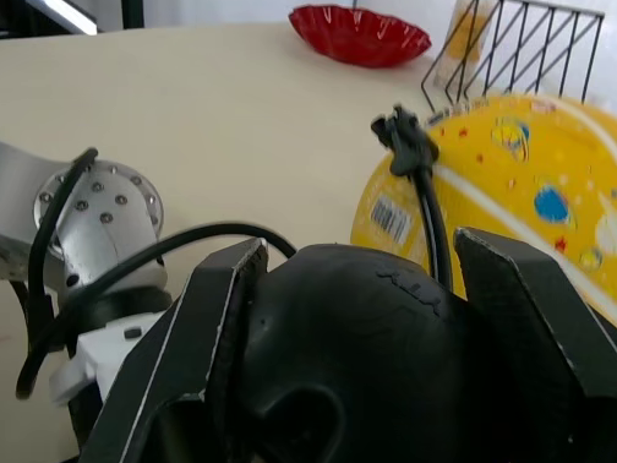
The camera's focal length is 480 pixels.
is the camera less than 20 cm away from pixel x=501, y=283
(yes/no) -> yes
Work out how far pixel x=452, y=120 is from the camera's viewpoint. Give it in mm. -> about 241 mm
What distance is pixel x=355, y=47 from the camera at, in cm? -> about 76.5 cm
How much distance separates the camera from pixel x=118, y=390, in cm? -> about 6.1 cm
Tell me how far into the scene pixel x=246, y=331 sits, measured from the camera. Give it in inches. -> about 2.9 in
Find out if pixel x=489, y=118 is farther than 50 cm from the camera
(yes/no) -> no
